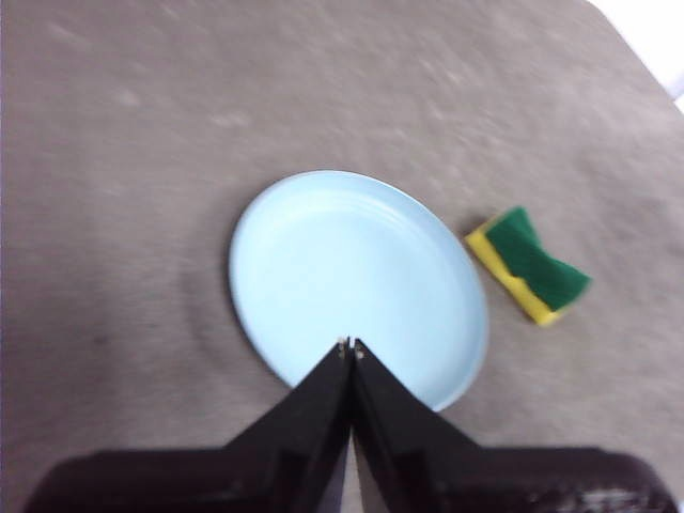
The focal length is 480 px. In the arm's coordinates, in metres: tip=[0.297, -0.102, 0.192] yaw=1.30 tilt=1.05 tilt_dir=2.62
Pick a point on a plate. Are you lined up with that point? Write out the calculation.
Plate: pixel (338, 255)
Where the gripper would land if lowered straight down: (222, 490)
Error right in the image ≈ 0.061 m
Error up in the image ≈ 0.169 m
Image right, in the arm's axes = (cos(yaw), sin(yaw)) = (cos(1.30), sin(1.30)) = (0.267, 0.964)
Image up, in the arm's axes = (-sin(yaw), cos(yaw)) = (-0.964, 0.267)
Move = error right * image right + error up * image up = 0.061 * (0.267, 0.964) + 0.169 * (-0.964, 0.267) = (-0.147, 0.104) m
Target = tip + move = (0.297, -0.102) + (-0.147, 0.104) = (0.150, 0.002) m
Length of the move = sqrt((-0.147)^2 + 0.104^2) = 0.180 m
Lined up (within 0.02 m)? 0.180 >= 0.02, so no
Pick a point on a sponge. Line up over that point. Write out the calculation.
Sponge: pixel (542, 282)
Where the gripper would land if lowered straight down: (222, 490)
Error right in the image ≈ 0.252 m
Error up in the image ≈ 0.184 m
Image right, in the arm's axes = (cos(yaw), sin(yaw)) = (cos(1.30), sin(1.30)) = (0.267, 0.964)
Image up, in the arm's axes = (-sin(yaw), cos(yaw)) = (-0.964, 0.267)
Move = error right * image right + error up * image up = 0.252 * (0.267, 0.964) + 0.184 * (-0.964, 0.267) = (-0.110, 0.292) m
Target = tip + move = (0.297, -0.102) + (-0.110, 0.292) = (0.187, 0.190) m
Length of the move = sqrt((-0.110)^2 + 0.292^2) = 0.312 m
Lined up before the move (within 0.02 m)? 0.312 >= 0.02, so no
